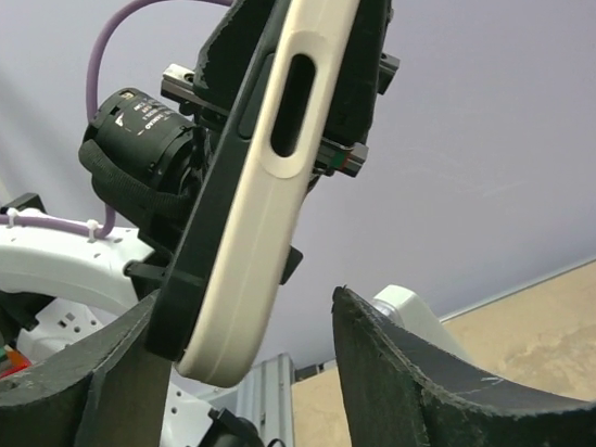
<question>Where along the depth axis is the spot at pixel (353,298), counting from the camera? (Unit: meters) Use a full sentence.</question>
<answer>The spot at pixel (353,298) lies at roughly 0.131 meters from the camera.</answer>
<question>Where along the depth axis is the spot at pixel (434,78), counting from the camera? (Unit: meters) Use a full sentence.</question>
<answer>The spot at pixel (434,78) lies at roughly 0.634 meters from the camera.</answer>
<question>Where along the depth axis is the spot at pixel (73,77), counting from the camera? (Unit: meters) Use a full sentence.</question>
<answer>The spot at pixel (73,77) lies at roughly 0.643 meters from the camera.</answer>
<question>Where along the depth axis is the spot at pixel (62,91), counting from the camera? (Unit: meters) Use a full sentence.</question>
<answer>The spot at pixel (62,91) lies at roughly 0.650 meters from the camera.</answer>
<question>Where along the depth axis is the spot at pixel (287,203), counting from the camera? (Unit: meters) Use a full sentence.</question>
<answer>The spot at pixel (287,203) lies at roughly 0.082 meters from the camera.</answer>
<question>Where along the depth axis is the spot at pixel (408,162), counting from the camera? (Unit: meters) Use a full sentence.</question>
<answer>The spot at pixel (408,162) lies at roughly 0.671 meters from the camera.</answer>
